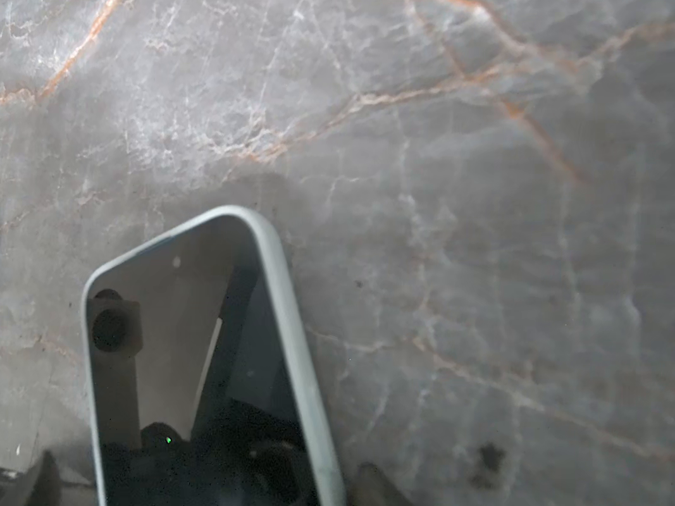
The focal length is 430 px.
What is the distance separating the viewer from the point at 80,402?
0.464ft

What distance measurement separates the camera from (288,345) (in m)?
0.11

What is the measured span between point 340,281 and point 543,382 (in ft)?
0.14

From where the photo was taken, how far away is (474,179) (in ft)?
0.34

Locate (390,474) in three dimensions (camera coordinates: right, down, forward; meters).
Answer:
(0.010, 0.046, 0.103)

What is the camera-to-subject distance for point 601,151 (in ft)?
0.32

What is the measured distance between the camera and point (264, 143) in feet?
0.41

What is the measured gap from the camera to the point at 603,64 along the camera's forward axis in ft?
0.33

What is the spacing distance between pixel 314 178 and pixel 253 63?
43mm

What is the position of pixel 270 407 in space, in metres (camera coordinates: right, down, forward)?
(-0.016, 0.034, 0.100)

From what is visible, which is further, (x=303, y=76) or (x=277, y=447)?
(x=303, y=76)

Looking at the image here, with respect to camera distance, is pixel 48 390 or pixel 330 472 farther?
pixel 48 390

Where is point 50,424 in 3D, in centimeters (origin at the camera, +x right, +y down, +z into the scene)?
(-11.2, 6.5, 14.6)

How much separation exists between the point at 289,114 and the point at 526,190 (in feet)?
0.20

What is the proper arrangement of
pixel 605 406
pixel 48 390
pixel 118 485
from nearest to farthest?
1. pixel 605 406
2. pixel 118 485
3. pixel 48 390

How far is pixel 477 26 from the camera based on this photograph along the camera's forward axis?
0.357 feet

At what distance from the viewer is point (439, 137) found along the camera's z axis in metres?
0.11

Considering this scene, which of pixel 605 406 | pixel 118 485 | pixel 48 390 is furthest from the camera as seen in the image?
pixel 48 390

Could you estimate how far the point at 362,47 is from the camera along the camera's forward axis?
0.388 feet

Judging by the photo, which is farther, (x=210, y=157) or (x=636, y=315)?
(x=210, y=157)

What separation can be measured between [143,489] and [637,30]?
14.7cm

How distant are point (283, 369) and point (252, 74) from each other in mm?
84
